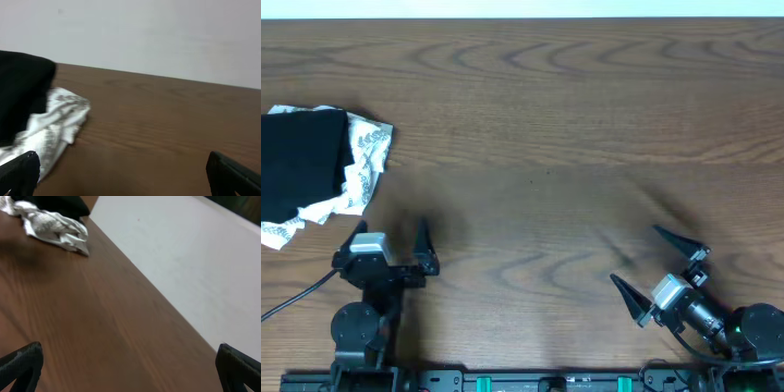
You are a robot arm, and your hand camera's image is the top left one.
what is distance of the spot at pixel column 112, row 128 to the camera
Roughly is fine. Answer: 0.36 m.
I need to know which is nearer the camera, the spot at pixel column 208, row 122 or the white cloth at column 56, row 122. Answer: The white cloth at column 56, row 122.
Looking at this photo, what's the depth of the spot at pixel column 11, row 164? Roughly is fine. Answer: 0.08 m.
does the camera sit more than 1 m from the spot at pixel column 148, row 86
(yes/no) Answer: No.
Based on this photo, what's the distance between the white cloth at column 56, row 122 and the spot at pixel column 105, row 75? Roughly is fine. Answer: 0.34 m.
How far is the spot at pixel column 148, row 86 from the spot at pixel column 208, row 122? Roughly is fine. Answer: 0.20 m.
